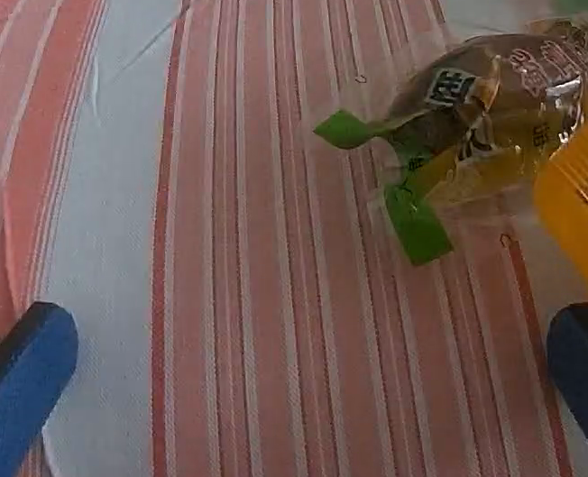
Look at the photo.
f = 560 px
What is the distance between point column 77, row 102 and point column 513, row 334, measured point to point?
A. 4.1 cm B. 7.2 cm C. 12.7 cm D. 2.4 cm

C. 12.7 cm

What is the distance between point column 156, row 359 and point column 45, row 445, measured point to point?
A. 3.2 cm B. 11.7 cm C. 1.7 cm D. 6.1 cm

A. 3.2 cm

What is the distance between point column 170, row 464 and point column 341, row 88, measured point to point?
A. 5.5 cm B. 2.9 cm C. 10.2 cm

C. 10.2 cm

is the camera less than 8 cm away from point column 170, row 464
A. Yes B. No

B. No

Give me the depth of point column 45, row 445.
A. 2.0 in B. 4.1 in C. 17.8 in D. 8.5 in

B. 4.1 in

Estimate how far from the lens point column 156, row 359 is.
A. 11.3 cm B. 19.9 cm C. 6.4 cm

A. 11.3 cm

